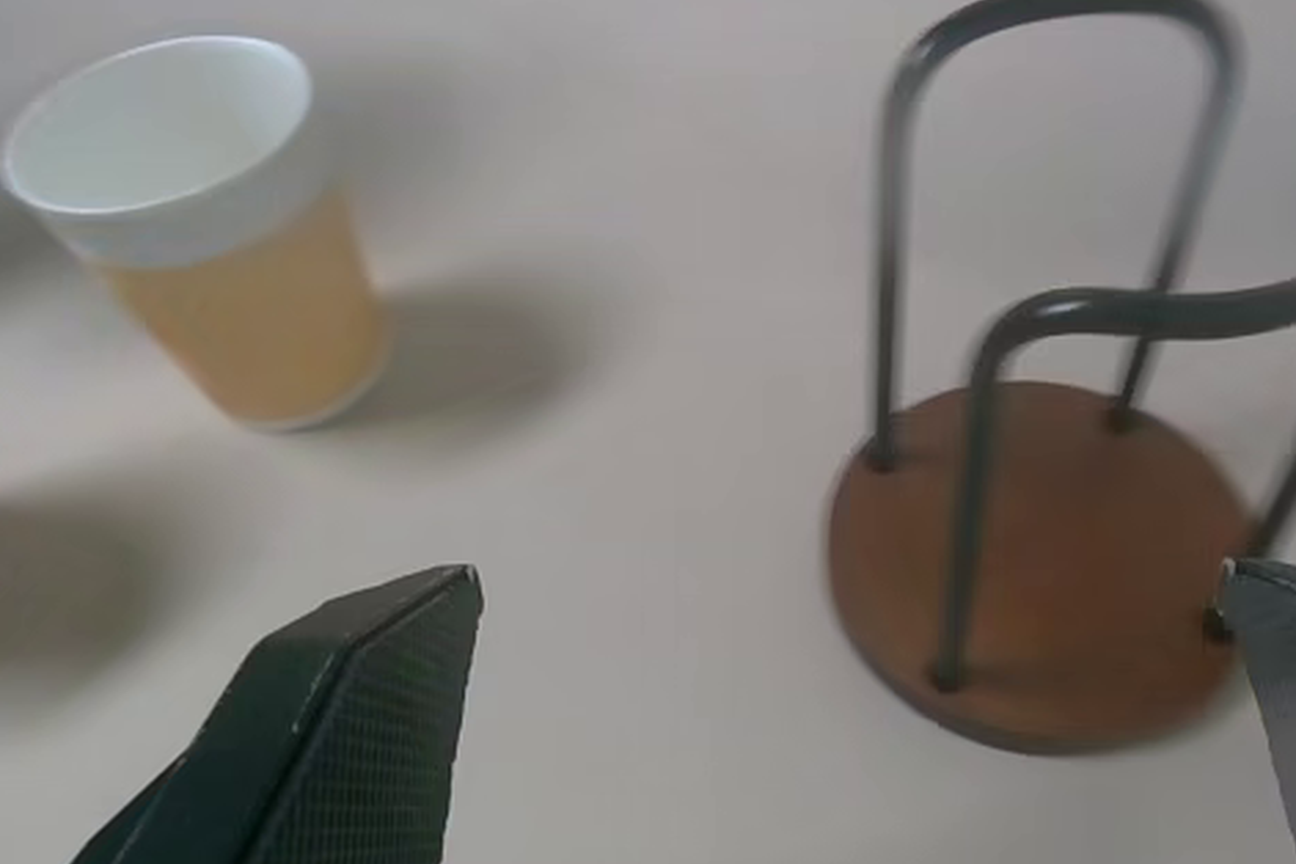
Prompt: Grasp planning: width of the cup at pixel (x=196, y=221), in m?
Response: 0.066 m

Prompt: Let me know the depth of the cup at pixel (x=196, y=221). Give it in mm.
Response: 251 mm

